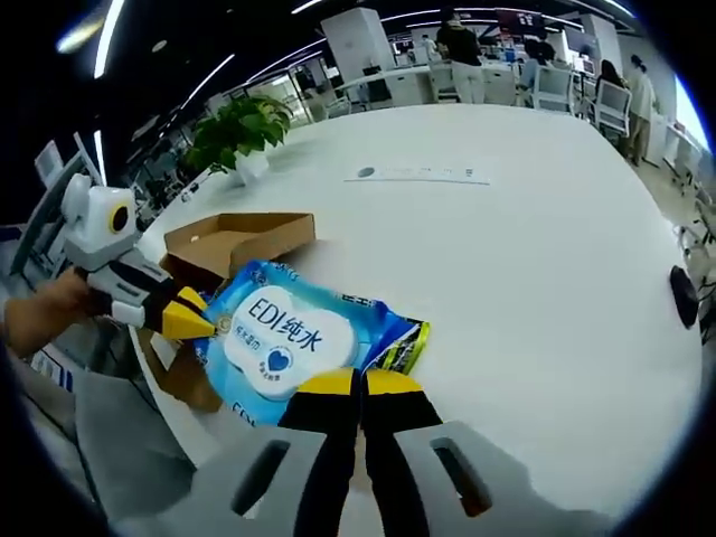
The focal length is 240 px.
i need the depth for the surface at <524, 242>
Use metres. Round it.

0.25 metres

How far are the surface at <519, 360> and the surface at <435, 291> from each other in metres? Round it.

0.12 metres

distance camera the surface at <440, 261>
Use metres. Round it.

0.27 metres

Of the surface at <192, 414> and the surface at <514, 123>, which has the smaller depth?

The surface at <192, 414>

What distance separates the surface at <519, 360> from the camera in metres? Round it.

0.17 metres

